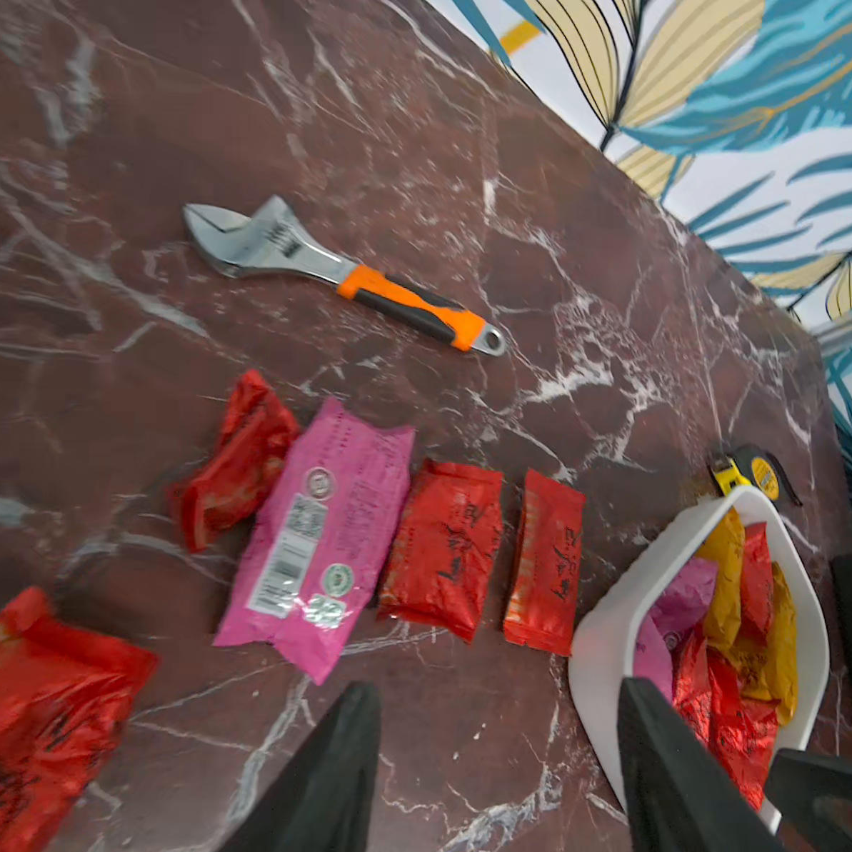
The width across the red tea bag at pixel (449, 533) works out to 5 cm.
Between the yellow tea bag at pixel (720, 548) and the red tea bag at pixel (449, 533), the nearer to the camera turns out to be the red tea bag.
The pink sachet at pixel (311, 563) lies at roughly 22 cm from the camera.
The real-world width of the pink sachet at pixel (311, 563) is close to 6 cm.
